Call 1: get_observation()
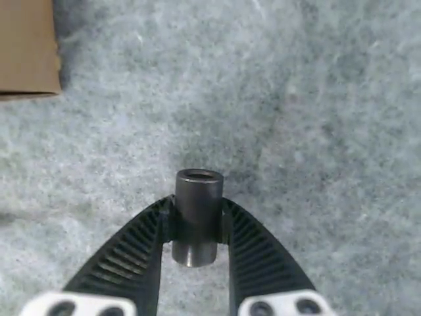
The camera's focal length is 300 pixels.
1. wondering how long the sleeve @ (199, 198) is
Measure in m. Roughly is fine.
Roughly 0.04 metres
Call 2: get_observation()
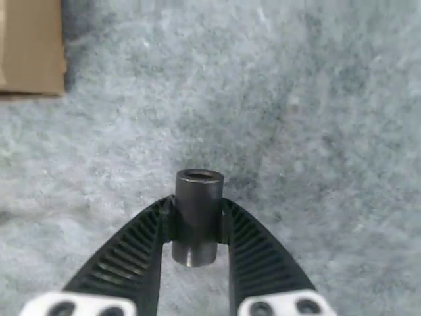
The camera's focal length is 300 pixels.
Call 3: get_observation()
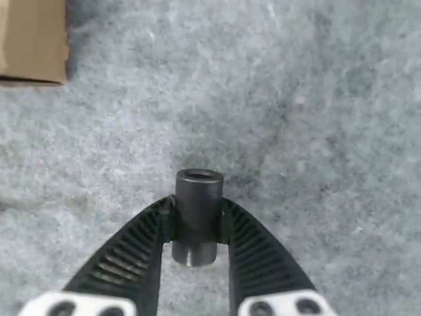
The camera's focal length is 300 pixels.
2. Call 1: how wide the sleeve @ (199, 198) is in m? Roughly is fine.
Roughly 0.02 metres
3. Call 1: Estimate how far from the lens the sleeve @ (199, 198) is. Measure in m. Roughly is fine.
Roughly 0.11 metres
